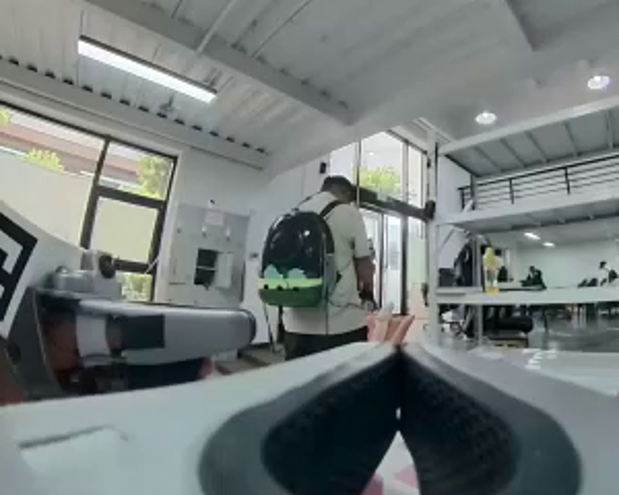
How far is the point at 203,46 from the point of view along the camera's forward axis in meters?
2.224

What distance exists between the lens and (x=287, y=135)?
4.191 meters

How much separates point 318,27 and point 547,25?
184.7 cm

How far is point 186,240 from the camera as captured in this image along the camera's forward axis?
3.892 m

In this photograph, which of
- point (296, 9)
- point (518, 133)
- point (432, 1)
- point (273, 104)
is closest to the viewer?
point (518, 133)

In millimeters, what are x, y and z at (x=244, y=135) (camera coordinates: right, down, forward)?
(-976, -1562, 4364)

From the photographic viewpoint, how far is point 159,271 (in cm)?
435.8

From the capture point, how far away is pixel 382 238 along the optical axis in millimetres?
7189

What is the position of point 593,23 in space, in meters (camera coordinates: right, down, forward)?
(1.913, -1.554, 1.218)

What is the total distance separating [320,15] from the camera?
2.003 meters

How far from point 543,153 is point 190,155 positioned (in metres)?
4.341

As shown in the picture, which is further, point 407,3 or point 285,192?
point 285,192

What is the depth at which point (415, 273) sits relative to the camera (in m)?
7.645

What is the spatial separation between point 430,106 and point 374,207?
14.771ft

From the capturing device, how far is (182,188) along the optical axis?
4.374m

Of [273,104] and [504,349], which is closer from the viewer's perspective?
[504,349]

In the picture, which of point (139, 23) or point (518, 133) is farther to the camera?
point (139, 23)

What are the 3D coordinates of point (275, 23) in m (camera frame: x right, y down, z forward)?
(-0.369, -1.754, 2.165)

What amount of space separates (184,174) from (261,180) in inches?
45.87

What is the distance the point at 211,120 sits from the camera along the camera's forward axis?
4.030 metres

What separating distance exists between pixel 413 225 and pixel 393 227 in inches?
28.17

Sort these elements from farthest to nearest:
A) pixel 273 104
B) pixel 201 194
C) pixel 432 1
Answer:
1. pixel 201 194
2. pixel 273 104
3. pixel 432 1

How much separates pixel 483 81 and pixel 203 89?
2.484m
